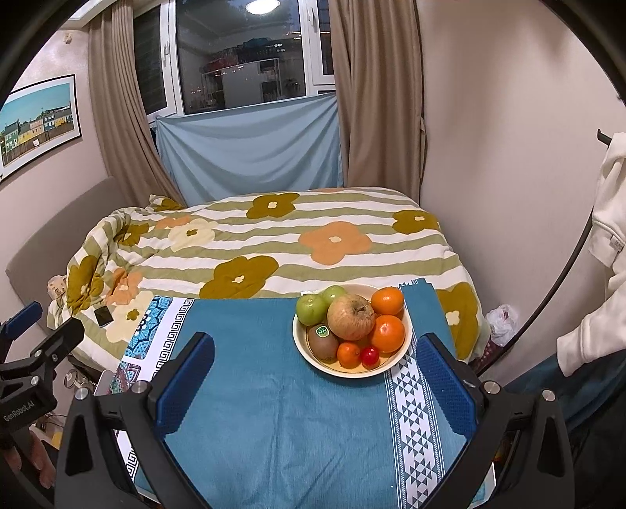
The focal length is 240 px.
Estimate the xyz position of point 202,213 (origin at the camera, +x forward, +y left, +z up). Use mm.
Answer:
(1236, 631, 311)

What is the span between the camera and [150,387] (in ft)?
0.20

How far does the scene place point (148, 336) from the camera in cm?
41.7

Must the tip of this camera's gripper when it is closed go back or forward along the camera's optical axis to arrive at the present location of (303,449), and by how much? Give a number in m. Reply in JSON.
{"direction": "forward", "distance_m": 0.131}

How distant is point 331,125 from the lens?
136.0 centimetres

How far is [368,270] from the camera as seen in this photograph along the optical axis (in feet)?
2.69

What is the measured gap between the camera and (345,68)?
993 millimetres

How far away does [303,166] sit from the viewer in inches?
60.34

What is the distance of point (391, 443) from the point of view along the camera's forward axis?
25.4 centimetres

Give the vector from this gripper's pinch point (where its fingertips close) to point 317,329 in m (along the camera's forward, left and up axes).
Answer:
(0.247, -0.005, -0.060)

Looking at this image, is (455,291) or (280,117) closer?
(455,291)

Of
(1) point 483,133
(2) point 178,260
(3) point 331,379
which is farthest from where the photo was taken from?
(2) point 178,260

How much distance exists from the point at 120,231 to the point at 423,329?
58.57 inches

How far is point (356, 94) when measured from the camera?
106.9cm

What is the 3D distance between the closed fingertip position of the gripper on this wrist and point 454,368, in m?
0.08

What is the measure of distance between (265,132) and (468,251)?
4.535 feet

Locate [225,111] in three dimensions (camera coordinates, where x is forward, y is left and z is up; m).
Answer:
(1.243, 0.570, 1.018)

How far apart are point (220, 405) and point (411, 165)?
1.53 m

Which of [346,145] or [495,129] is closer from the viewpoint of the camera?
[495,129]

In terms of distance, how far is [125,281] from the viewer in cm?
87.4

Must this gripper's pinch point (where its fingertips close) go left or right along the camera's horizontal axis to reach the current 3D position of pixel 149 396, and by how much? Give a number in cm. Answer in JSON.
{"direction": "left", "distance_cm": 5.7}

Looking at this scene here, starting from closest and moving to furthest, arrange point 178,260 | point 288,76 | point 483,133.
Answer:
1. point 483,133
2. point 178,260
3. point 288,76

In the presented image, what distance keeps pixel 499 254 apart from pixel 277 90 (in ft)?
5.05

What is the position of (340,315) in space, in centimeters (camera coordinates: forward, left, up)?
(33.7, -3.8, -6.7)

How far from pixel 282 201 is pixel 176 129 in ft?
3.24

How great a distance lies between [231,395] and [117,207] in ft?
5.51
